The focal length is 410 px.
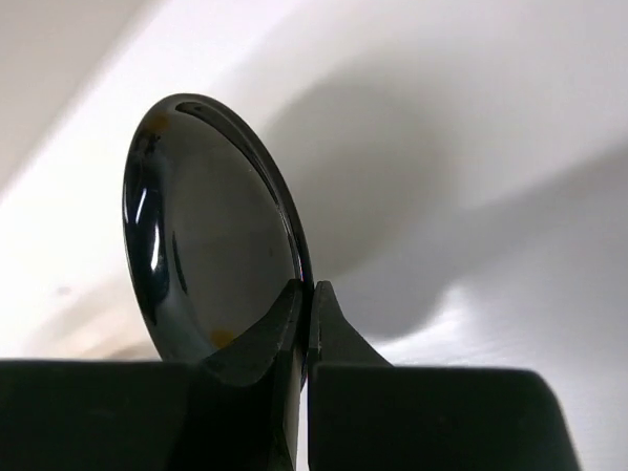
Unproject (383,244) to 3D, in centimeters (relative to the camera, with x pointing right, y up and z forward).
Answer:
(3.8, -0.5, 22.2)

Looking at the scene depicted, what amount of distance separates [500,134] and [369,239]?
0.08 m

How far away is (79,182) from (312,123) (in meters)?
0.26

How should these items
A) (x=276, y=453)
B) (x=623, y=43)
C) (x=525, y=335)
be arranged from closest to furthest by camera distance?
(x=276, y=453) < (x=623, y=43) < (x=525, y=335)

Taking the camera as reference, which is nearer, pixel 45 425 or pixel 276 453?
pixel 45 425

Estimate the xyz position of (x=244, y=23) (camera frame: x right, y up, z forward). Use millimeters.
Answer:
(-45, 135, 263)

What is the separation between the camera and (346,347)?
0.278 feet

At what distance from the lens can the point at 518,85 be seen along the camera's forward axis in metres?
0.18

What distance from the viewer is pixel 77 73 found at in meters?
0.35

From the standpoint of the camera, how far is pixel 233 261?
0.17 meters

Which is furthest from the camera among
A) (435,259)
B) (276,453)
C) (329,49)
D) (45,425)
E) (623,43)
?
(329,49)

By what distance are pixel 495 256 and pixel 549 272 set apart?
0.078ft

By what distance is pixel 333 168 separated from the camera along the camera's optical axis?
0.773 ft

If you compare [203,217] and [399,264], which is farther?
[399,264]

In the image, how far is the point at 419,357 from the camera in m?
0.22

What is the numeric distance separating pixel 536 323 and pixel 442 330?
44mm

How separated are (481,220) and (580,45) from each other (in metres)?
0.08

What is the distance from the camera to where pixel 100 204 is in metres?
0.37

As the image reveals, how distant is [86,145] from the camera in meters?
0.37

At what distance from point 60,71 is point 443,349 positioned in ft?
1.20

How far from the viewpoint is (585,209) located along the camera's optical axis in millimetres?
170

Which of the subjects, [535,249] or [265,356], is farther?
[535,249]

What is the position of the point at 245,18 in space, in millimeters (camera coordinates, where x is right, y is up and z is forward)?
(-44, 138, 262)
